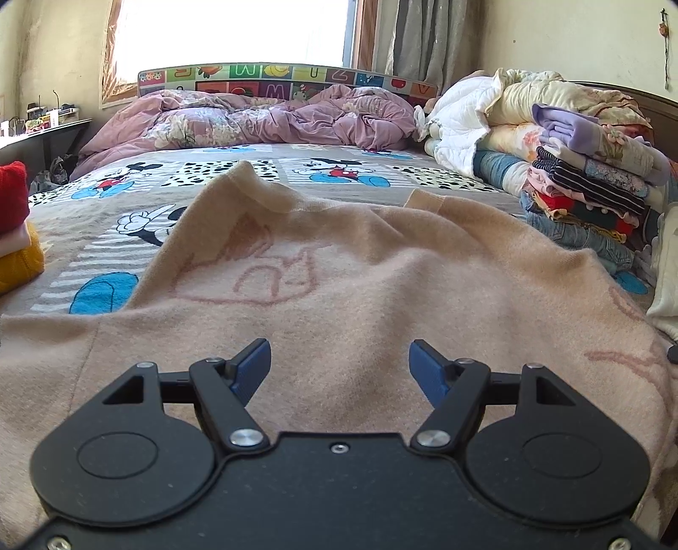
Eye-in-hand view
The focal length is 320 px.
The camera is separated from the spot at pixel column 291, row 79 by 144.5cm.
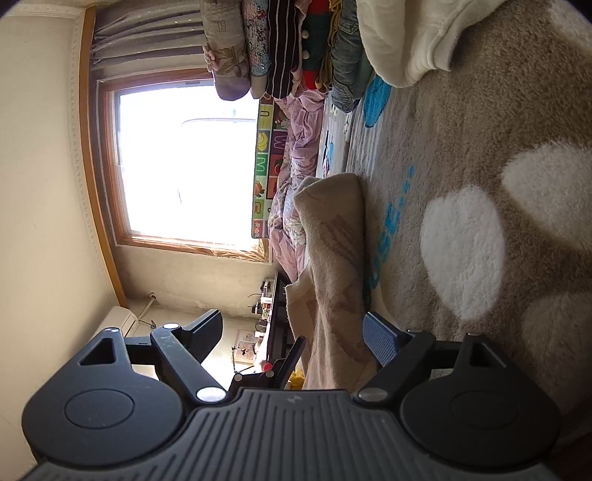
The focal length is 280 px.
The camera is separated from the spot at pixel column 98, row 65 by 139.5cm.
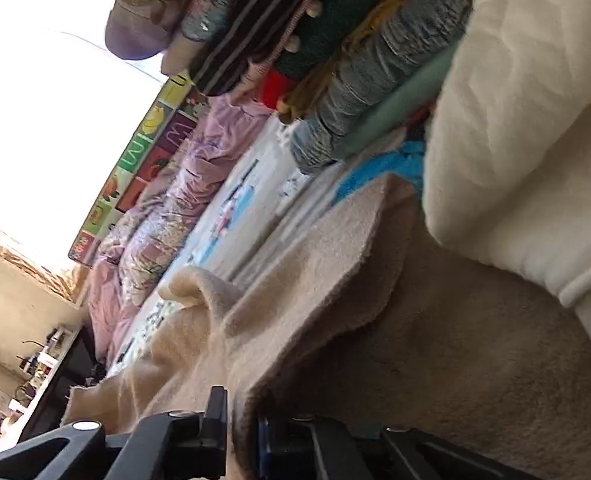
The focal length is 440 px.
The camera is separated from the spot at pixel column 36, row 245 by 190.6cm.
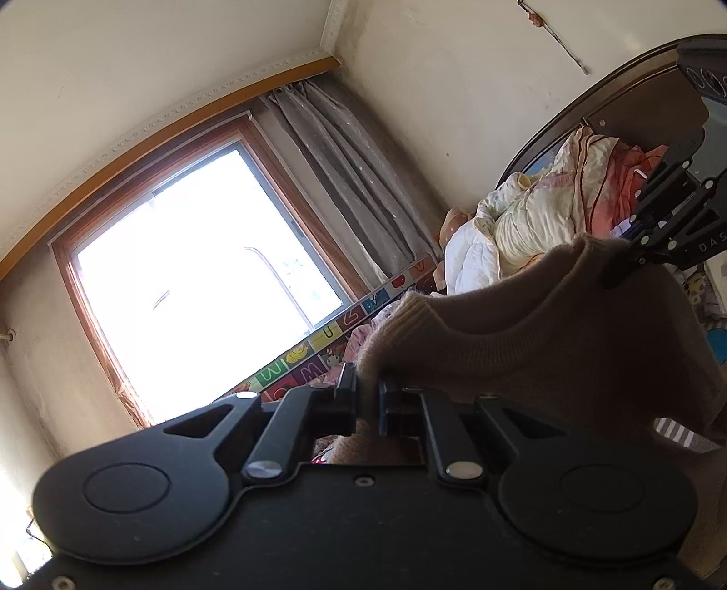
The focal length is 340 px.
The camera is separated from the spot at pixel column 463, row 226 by 132.3cm.
